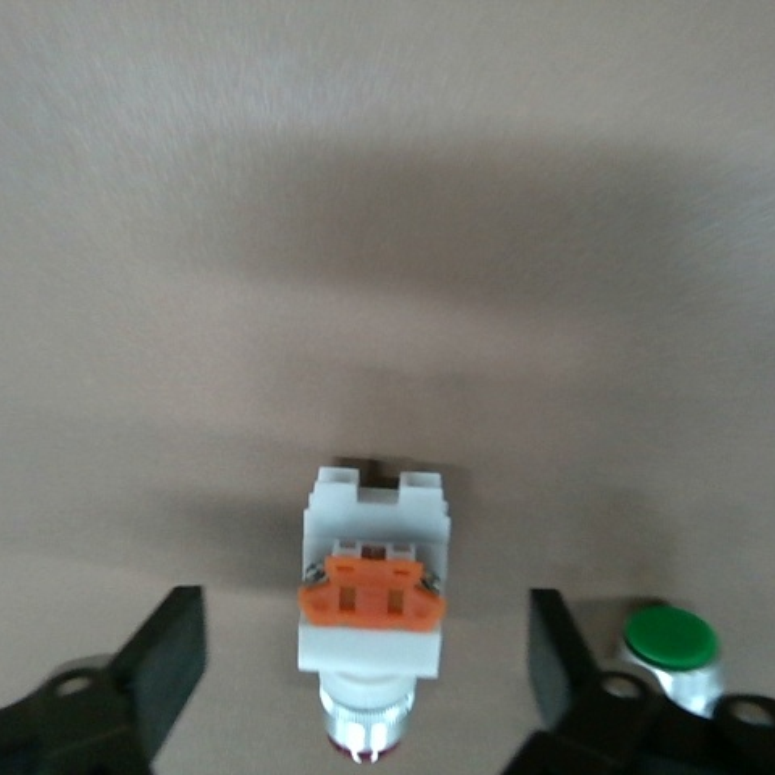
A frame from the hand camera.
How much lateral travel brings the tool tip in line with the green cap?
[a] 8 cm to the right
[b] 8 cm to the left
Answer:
[a]
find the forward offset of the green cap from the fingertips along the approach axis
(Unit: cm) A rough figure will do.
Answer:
1 cm
